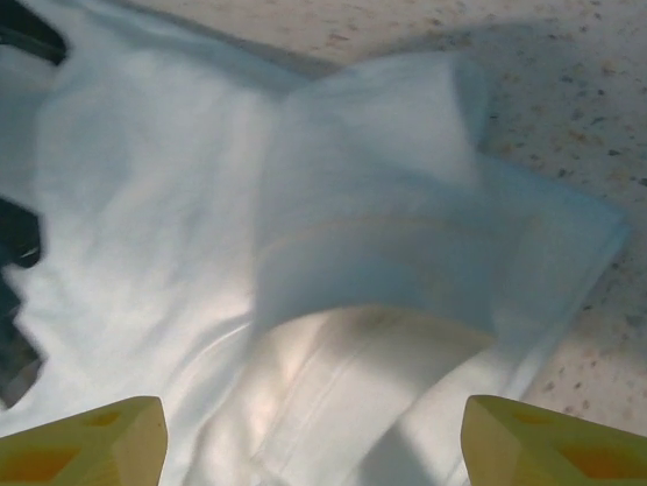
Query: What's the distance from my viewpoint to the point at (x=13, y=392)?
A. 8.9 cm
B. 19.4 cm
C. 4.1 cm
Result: B.
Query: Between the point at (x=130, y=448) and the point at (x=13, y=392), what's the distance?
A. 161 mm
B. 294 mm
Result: A.
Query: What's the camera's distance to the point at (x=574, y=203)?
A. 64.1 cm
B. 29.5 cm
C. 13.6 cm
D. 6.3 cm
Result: C.
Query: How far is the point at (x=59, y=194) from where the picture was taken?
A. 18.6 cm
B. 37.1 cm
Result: A.
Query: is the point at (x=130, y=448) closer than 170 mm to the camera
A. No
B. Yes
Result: B.
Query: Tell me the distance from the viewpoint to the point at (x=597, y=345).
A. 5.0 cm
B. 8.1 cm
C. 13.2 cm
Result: C.
